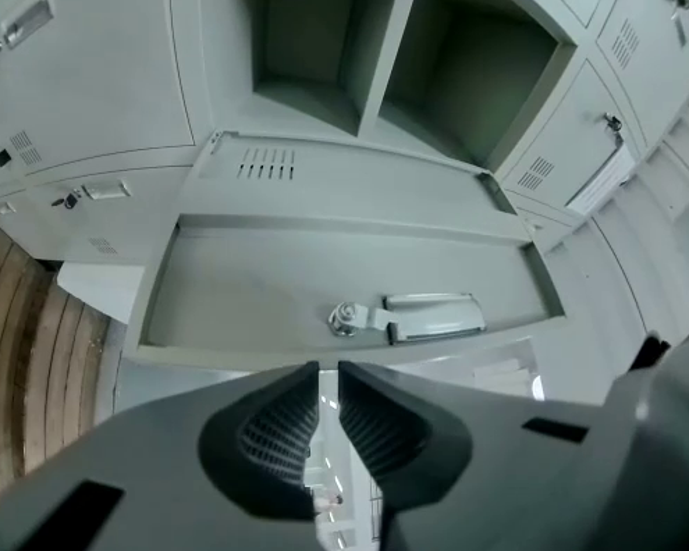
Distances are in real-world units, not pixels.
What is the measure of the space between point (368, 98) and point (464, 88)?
0.295 m

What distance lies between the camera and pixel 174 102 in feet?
0.506

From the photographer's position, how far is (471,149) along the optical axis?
1.095 ft

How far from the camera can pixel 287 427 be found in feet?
0.245

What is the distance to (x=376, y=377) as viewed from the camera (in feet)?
0.282

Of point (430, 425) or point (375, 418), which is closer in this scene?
point (430, 425)

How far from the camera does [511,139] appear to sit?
243mm

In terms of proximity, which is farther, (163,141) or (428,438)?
(163,141)

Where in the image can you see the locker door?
(341, 270)

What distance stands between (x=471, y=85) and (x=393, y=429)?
57.3 centimetres

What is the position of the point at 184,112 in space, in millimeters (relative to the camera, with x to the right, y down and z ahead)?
(-193, -196, 169)

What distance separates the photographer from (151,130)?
17.5cm

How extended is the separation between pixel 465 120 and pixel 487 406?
0.503 m

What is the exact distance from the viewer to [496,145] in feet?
0.895

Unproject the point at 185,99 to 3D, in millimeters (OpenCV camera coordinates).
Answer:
(-183, -203, 156)

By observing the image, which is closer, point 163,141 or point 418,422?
point 418,422

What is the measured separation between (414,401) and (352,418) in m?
0.045

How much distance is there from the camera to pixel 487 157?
29.7 centimetres
